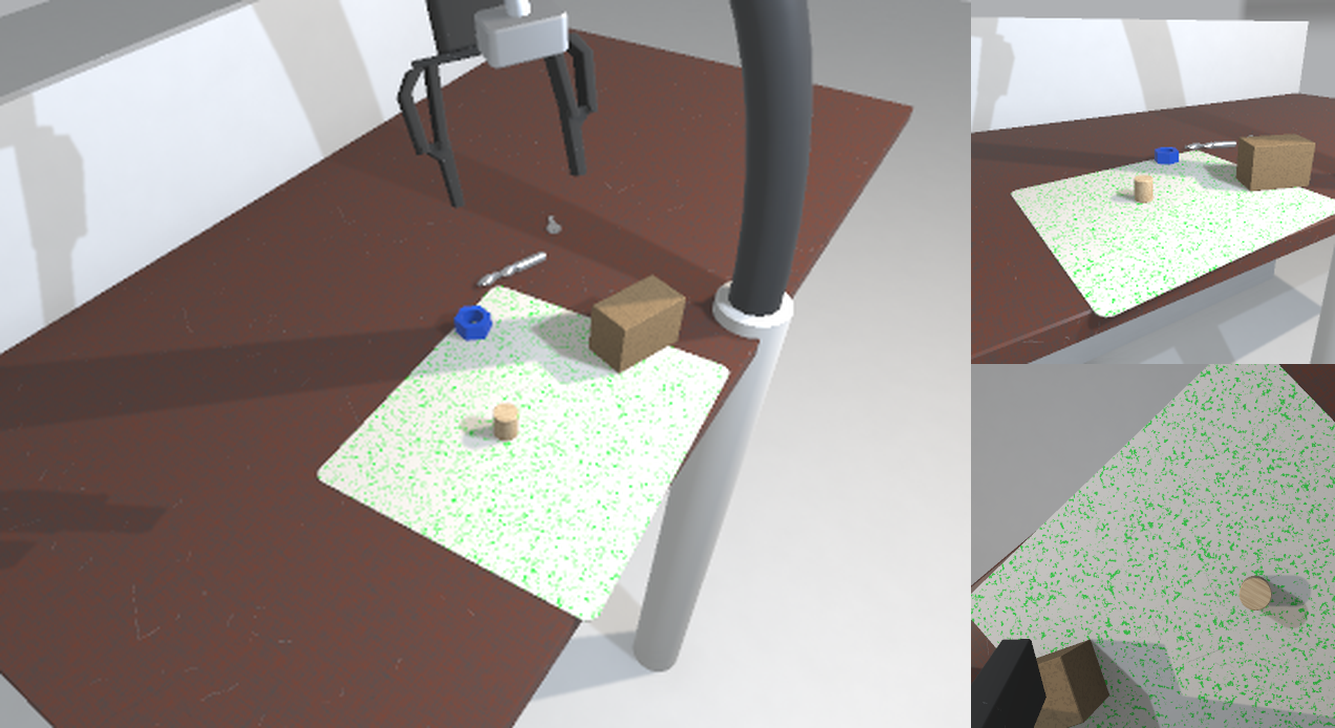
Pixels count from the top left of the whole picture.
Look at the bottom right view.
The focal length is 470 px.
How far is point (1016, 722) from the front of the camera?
108 mm

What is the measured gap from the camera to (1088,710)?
0.376 m

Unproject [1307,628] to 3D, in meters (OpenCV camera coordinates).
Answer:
(0.131, 0.070, 0.389)

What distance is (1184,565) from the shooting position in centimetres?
41.1

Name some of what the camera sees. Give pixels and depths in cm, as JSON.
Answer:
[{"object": "cylinder", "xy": [1255, 593], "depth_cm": 36.7}, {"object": "box", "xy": [1066, 688], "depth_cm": 36.2}]

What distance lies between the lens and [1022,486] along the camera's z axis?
140.7cm

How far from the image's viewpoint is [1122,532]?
16.62 inches

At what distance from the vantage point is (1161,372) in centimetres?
132.3

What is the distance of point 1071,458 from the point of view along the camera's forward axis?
137.7cm

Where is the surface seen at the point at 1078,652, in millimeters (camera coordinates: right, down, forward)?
(-60, 87, 394)

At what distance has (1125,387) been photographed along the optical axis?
1.344 metres
